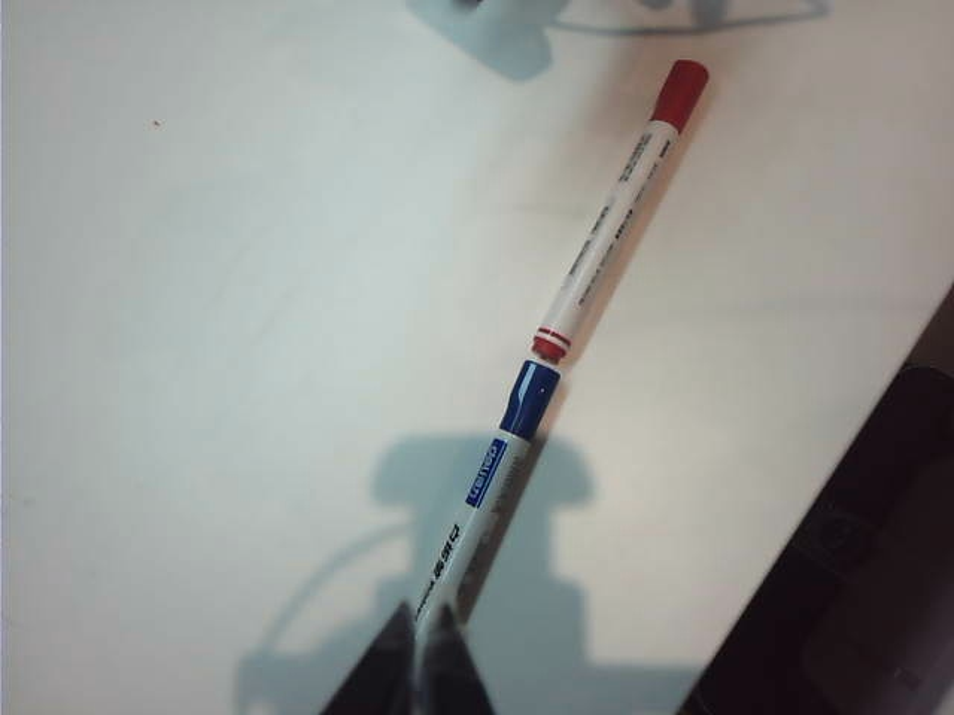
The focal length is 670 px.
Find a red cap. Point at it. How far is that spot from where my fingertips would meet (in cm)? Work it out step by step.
Where the fingertips would meet: pixel (423, 630), depth ≈ 9.5 cm
Red cap: pixel (687, 78), depth ≈ 29.3 cm
Ahead = object depth − fingertip depth = 29.3 − 9.5 = 19.8 cm
Right of the fingertips ≈ 9.5 cm
Down from the fingertips ≈ -15.9 cm
Total distance = √(ahead² + right² + down²) = √(19.8² + 9.5² + (-15.9)²) = 27.1 cm
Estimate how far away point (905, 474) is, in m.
0.852
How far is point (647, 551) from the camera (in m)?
0.268
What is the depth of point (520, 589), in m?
0.272
